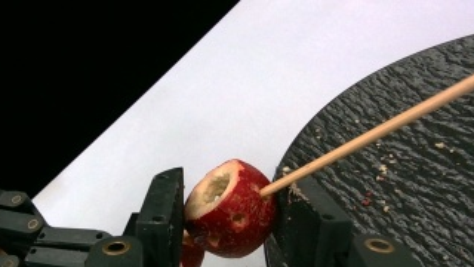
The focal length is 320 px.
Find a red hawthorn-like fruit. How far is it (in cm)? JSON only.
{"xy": [228, 214], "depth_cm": 8.9}
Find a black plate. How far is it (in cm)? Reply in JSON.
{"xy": [425, 189], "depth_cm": 15.9}
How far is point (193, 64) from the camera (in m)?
0.436
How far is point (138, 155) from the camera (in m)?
0.371
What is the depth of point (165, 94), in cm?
43.0
